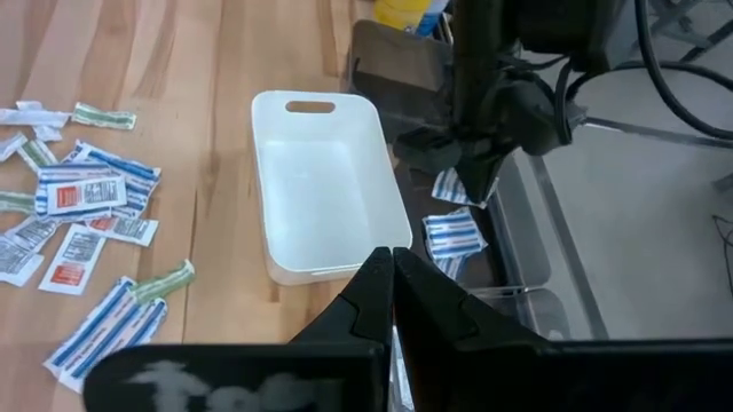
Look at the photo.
Moving your eyes downward from the top of the picture, which do you hit first: the blue-striped bandage packet seen at (120, 324) or the blue striped packet seen at (141, 175)? Answer: the blue striped packet
In a top-to-bottom list of what's in the photo, would the blue-striped bandage packet seen at (120, 324) be placed after the blue striped packet seen at (141, 175)? Answer: yes
